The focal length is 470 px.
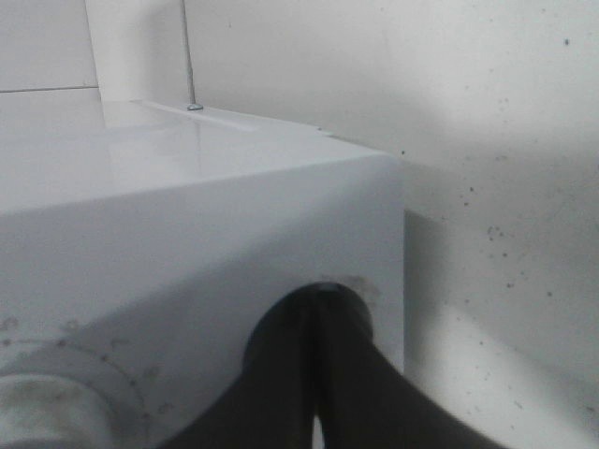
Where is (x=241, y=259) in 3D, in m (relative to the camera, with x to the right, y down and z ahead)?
(-0.012, 0.011, 0.094)

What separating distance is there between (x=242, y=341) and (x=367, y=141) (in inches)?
3.09

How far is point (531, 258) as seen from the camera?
0.338 feet

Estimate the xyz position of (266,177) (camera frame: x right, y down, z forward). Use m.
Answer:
(-0.007, -0.006, 0.095)

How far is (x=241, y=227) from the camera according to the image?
93mm

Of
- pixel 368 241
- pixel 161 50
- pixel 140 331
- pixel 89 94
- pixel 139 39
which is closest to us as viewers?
pixel 140 331

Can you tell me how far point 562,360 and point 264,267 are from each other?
0.066 metres

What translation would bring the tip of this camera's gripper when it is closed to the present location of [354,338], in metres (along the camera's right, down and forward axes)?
(0.011, -0.004, -0.024)

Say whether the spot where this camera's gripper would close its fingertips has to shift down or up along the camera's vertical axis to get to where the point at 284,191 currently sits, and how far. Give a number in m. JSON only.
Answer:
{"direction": "up", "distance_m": 0.035}

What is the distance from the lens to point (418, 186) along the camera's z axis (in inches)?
5.18

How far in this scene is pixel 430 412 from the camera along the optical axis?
0.072 metres

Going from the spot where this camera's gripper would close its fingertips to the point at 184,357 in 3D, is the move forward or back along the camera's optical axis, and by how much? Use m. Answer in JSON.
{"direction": "back", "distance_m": 0.027}

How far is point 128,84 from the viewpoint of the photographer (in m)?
0.544

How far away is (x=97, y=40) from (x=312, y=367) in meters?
0.755

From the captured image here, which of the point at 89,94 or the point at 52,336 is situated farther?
the point at 89,94

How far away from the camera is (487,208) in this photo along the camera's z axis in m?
0.112

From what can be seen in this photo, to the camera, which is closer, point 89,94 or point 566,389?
point 566,389

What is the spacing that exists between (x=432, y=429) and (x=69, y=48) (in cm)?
84.4

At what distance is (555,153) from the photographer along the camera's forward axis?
0.095 metres

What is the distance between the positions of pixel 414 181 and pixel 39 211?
0.094 meters

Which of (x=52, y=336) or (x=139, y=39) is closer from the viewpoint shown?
(x=52, y=336)

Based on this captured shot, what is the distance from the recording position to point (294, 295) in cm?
10.2

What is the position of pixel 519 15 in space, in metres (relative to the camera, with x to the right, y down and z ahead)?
(0.045, -0.039, 0.097)

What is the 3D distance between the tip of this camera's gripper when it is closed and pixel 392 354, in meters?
0.025

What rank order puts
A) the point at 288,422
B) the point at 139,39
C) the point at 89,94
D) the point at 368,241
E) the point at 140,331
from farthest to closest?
the point at 89,94
the point at 139,39
the point at 368,241
the point at 140,331
the point at 288,422

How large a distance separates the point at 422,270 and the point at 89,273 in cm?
9.0

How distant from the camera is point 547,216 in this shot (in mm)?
98
